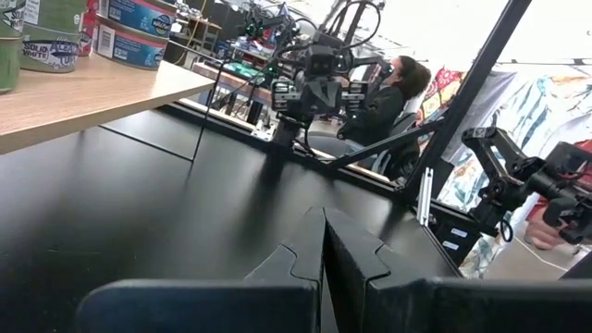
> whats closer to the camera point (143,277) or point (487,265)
Point (143,277)
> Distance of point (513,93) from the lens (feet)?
9 feet
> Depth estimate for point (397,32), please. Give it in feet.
14 feet
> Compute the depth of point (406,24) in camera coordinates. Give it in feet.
14 feet
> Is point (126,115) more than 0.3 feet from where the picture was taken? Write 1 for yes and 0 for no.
1
